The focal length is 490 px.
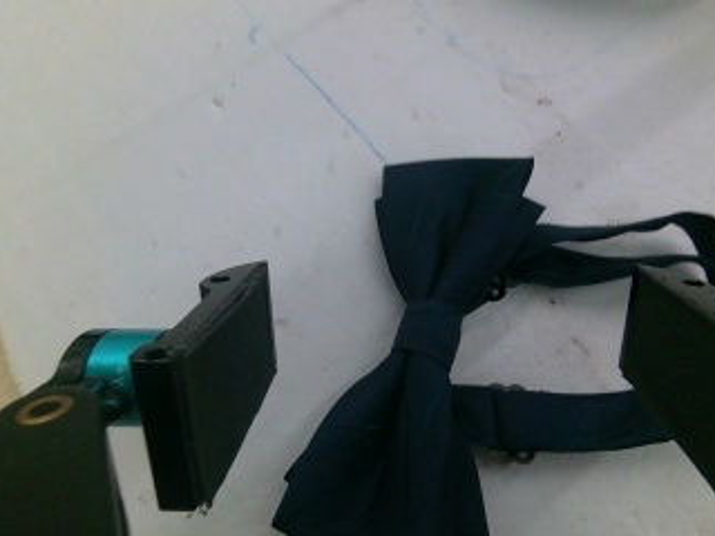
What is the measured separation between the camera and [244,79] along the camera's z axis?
0.633 ft

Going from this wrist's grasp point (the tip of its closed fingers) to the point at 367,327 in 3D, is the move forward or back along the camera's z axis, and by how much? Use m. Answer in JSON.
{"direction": "forward", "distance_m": 0.042}

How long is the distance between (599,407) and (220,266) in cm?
12.6

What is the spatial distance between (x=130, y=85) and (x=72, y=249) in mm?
69

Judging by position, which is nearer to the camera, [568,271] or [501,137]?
[568,271]

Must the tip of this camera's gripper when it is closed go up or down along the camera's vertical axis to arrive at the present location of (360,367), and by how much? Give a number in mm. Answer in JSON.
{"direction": "down", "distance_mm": 23}

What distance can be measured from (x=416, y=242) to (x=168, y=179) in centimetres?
9.5

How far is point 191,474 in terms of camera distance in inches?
2.82

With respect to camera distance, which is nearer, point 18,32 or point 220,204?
point 220,204

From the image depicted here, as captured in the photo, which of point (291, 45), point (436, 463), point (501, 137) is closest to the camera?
point (436, 463)

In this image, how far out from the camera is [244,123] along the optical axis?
0.186 meters

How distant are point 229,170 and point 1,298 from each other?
0.086 metres

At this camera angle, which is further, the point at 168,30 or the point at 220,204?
the point at 168,30

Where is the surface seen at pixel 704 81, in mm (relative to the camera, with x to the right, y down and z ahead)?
(130, -70, 170)

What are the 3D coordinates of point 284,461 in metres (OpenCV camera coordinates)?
(-0.021, 0.056, 0.144)

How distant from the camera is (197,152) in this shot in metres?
0.184

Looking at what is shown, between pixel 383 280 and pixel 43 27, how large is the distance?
182mm

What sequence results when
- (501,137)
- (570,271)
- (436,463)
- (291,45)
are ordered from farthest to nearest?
(291,45)
(501,137)
(570,271)
(436,463)

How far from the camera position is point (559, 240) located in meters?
0.146

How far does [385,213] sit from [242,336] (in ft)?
0.267

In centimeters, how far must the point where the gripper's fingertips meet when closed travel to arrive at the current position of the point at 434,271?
3.3

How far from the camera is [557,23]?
0.610ft

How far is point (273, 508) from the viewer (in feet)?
0.458

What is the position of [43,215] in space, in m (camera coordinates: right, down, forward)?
(-0.111, -0.019, 0.182)

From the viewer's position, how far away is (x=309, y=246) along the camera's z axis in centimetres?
16.6

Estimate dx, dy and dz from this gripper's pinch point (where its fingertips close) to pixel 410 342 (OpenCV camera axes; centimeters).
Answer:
(-0.5, 1.3, 1.9)

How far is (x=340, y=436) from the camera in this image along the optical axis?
127mm
